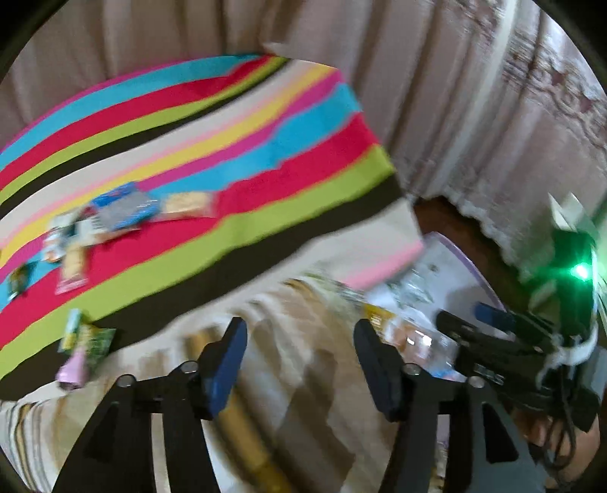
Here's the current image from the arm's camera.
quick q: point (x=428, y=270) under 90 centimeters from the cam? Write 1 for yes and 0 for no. 1
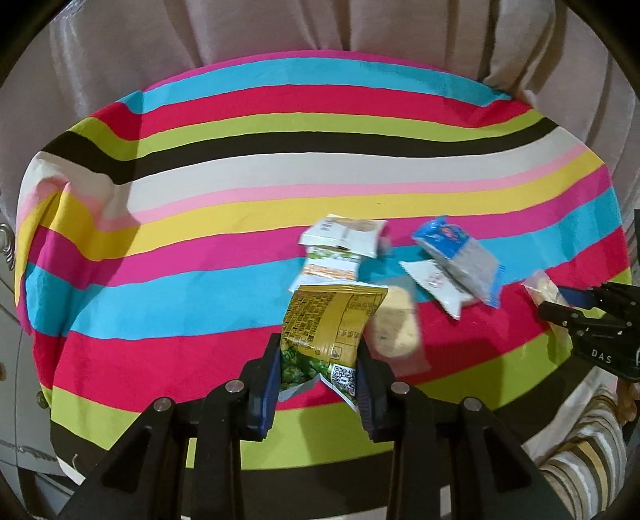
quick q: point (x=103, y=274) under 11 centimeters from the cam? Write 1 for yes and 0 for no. 0
